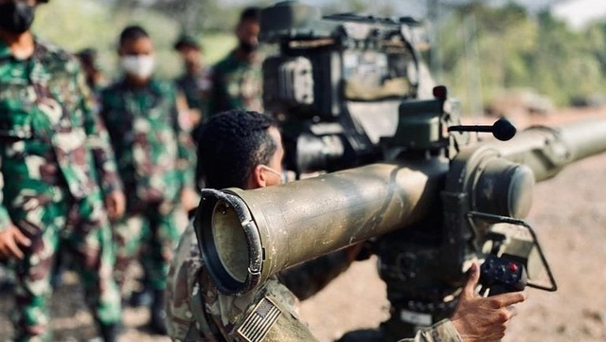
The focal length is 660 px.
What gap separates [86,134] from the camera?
358 centimetres

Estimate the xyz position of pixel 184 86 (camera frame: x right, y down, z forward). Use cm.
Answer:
(-107, -76, 594)

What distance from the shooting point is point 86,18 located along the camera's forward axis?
71.2 feet

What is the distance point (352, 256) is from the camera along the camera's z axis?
98.3 inches

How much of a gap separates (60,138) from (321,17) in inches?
59.2

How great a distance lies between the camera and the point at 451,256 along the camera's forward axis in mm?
2145

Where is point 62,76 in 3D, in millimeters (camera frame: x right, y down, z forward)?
(-1202, -474, 3316)

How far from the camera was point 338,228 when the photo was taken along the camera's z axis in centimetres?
172

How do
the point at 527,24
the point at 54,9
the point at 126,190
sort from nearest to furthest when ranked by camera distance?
the point at 126,190 → the point at 54,9 → the point at 527,24

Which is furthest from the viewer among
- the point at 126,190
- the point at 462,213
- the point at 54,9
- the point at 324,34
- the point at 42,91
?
the point at 54,9

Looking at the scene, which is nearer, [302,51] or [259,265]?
[259,265]

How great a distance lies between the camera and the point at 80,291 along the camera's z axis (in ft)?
17.2

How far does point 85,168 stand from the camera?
3.41 metres

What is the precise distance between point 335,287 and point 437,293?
2.65 m

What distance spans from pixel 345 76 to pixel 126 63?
247 cm

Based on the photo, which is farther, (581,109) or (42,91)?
(581,109)

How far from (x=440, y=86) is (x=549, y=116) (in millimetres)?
18854

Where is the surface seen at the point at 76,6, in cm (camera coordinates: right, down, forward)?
(-723, -525, 2111)

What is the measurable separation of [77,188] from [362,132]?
5.22 ft

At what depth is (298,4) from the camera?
248 cm

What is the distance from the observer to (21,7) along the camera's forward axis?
302 cm

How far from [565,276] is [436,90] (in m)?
3.21

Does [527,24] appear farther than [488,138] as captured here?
Yes
